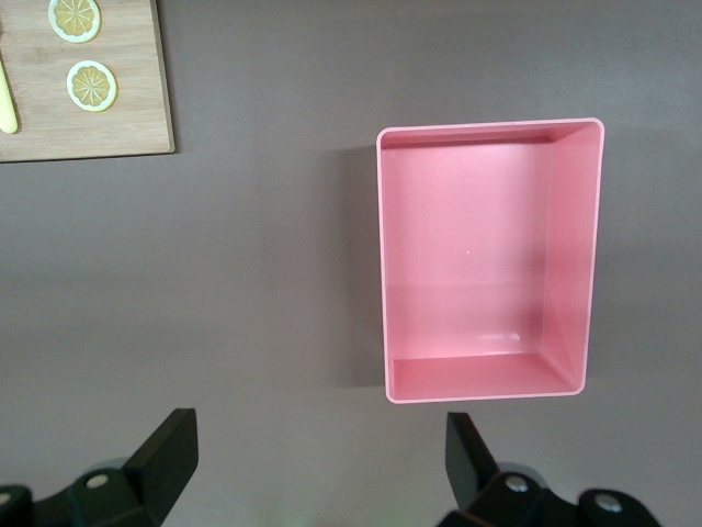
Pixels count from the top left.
distance between the bin at (488, 265) and the surface at (523, 367):
14.5 centimetres
measured distance the surface at (536, 323) to the surface at (555, 499):
53.1 centimetres
the bin at (488, 265) depth (from camera):
57.7 centimetres
the surface at (536, 323) depth (from camera):
59.5 centimetres
the surface at (247, 111)-the surface at (240, 400) closer to camera:
the surface at (247, 111)
measured depth of the surface at (125, 175):
55.3 centimetres
more remote of the surface at (523, 367) and the surface at (555, 499):
the surface at (523, 367)
